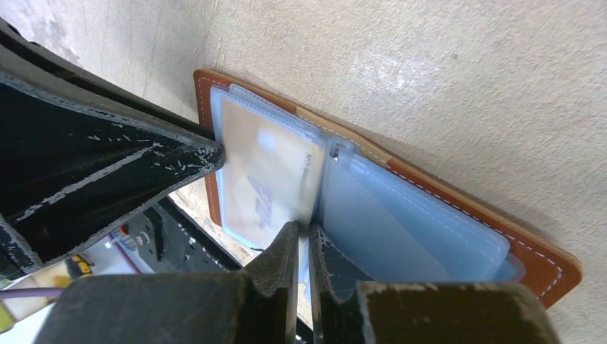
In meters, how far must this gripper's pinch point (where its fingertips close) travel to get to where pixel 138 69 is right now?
0.142

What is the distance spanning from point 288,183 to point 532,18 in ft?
0.322

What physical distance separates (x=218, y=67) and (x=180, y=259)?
205mm

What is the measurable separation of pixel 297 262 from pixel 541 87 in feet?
0.257

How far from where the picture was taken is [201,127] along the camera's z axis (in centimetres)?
14.8

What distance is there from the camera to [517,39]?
2.94 inches

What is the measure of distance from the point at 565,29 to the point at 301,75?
78 mm

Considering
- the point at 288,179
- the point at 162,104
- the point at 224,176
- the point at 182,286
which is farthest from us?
the point at 162,104

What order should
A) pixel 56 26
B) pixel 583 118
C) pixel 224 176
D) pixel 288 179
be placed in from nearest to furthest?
pixel 583 118, pixel 288 179, pixel 224 176, pixel 56 26

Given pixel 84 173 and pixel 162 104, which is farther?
pixel 162 104

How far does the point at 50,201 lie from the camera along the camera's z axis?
10.0 centimetres

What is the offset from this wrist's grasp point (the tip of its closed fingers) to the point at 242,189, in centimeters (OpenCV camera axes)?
(-3.2, -1.9, 1.0)

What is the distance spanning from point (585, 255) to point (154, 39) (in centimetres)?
20.1

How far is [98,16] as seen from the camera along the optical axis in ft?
0.614

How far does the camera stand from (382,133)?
0.108 metres

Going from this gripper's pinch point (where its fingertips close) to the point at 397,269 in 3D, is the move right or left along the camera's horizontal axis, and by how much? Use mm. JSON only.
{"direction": "right", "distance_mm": 36}

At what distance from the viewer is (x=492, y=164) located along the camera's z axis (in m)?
0.091

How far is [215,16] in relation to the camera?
0.426ft

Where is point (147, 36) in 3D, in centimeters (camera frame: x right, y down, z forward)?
(-8.7, -7.5, 16.6)

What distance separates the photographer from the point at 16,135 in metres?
0.092

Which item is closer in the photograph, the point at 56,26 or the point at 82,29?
the point at 82,29

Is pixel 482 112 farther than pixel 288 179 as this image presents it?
No

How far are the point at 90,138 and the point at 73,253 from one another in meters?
0.042

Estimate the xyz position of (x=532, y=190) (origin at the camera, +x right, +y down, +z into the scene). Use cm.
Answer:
(6.4, 0.4, 8.8)

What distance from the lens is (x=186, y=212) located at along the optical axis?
0.830 ft

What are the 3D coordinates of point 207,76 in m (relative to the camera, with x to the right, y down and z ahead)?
(-0.047, -0.046, 0.144)

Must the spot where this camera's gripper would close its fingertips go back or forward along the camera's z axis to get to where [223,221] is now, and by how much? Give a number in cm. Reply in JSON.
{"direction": "forward", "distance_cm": 3.4}
